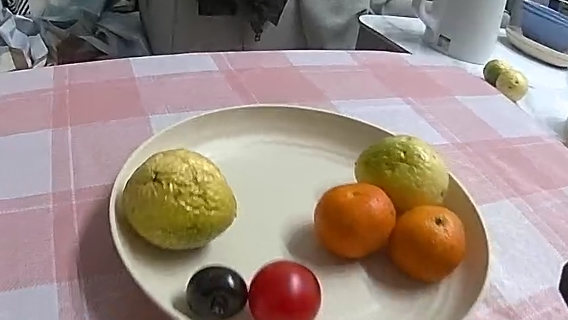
Real-world size, the wrinkled yellow fruit at pixel (179, 198) vs the dark plum: the larger one is the wrinkled yellow fruit.
The photo shows the pale green guava, relative to the cream plate at pixel (297, 125), on the right.
If the wrinkled yellow fruit at pixel (179, 198) were picked up and set down at the cream plate at pixel (297, 125), it would have traveled across the image to the right.
The white kettle is the target; the vertical direction the wrinkled yellow fruit at pixel (179, 198) needs to travel in the image is up.
Centring the white kettle horizontally in the photo means moving it to the left.
The vertical direction in the picture that takes the dark plum to the pale green guava is up.
In distance from the camera, the red tomato at pixel (284, 296) compared with the white kettle is closer.
Pushing the red tomato at pixel (284, 296) to the cream plate at pixel (297, 125) moves it, in depth from the camera, farther
